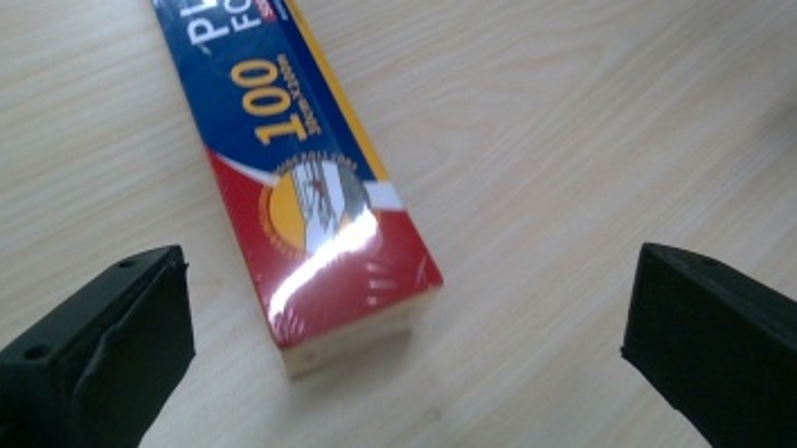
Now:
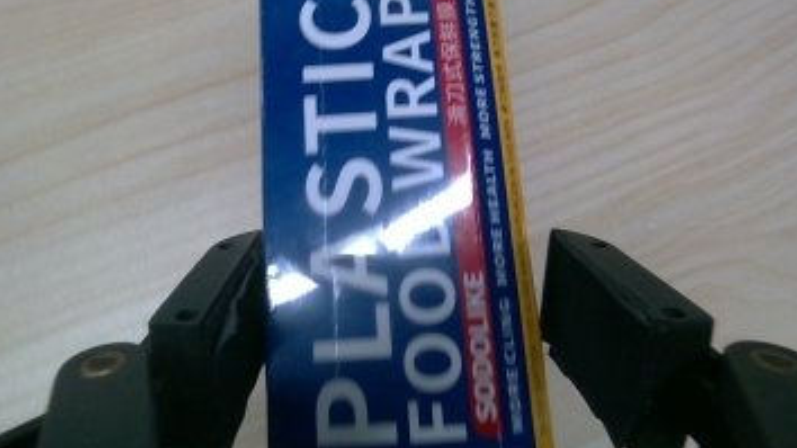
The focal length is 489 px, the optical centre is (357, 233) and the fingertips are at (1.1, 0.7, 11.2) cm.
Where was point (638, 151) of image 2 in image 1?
[399, 36]
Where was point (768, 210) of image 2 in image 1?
[487, 57]
